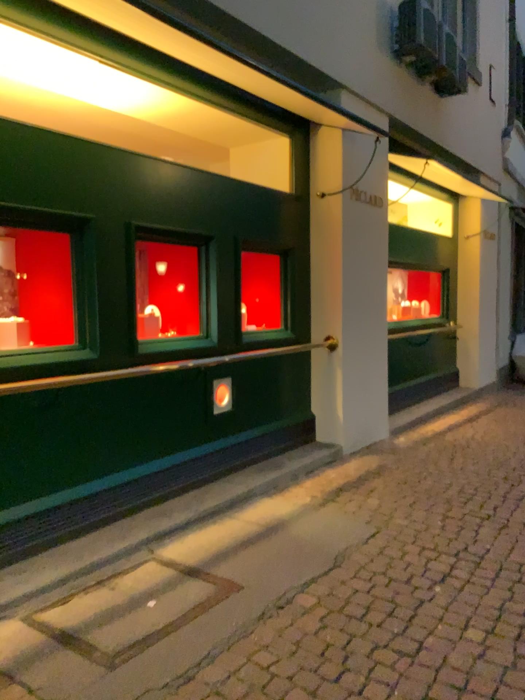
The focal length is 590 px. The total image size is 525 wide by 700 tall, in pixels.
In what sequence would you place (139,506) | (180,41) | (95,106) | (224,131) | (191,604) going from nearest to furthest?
1. (191,604)
2. (180,41)
3. (139,506)
4. (95,106)
5. (224,131)

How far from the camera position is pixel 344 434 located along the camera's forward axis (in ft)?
16.1

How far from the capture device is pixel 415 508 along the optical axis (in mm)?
3768

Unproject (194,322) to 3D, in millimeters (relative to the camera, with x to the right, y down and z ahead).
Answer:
(-472, -138, 4109)

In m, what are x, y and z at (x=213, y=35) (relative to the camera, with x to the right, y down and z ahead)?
(-0.25, -1.57, 3.00)

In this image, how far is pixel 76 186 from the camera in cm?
312

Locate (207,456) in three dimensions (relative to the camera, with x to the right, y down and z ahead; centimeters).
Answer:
(-37, 80, 409)

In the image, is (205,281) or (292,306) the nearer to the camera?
(205,281)

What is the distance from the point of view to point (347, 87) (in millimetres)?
4812

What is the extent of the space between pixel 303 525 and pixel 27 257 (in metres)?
2.26

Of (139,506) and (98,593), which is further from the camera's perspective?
(139,506)

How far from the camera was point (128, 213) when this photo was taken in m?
3.44

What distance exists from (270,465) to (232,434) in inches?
16.0

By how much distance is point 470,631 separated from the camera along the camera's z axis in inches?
95.4

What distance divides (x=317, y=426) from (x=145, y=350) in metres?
1.94

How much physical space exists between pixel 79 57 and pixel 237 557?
2872 millimetres

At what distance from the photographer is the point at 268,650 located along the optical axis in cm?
222

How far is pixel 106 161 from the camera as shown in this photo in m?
3.29

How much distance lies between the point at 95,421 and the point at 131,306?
2.28 ft

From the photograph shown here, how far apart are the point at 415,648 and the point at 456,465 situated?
2663 millimetres

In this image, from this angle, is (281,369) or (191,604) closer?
(191,604)

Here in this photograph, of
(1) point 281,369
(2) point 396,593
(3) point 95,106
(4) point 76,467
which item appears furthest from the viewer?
(1) point 281,369

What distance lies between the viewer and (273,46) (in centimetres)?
405
